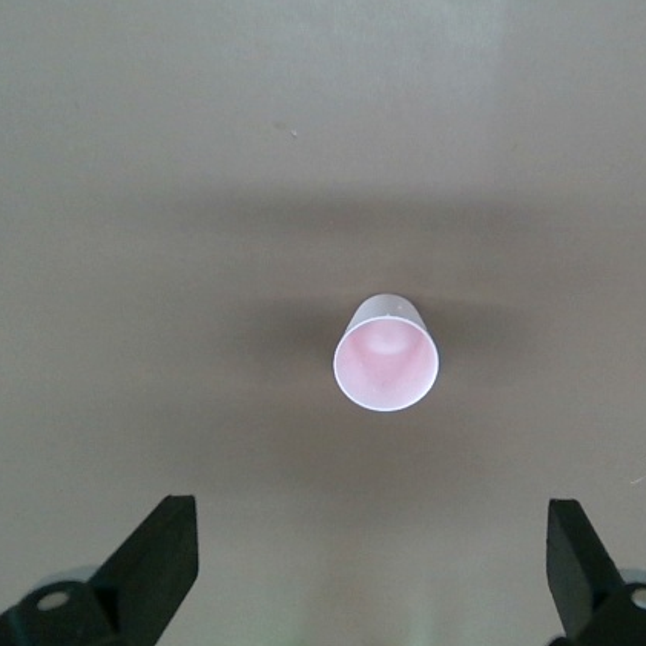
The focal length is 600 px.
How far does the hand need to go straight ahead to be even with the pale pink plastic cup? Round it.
33 cm

